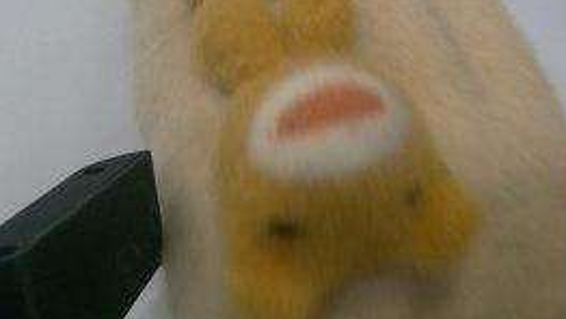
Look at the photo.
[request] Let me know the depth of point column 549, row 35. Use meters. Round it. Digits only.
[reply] 0.14
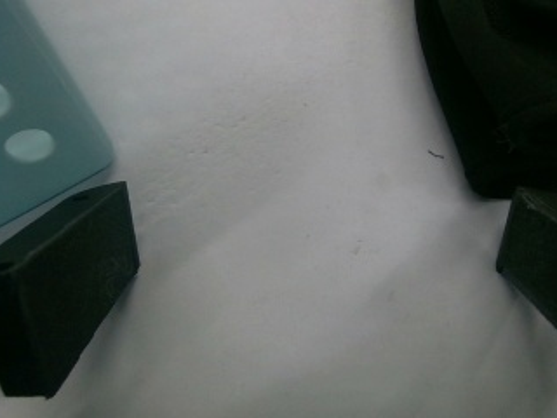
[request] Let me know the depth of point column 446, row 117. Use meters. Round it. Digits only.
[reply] 0.11
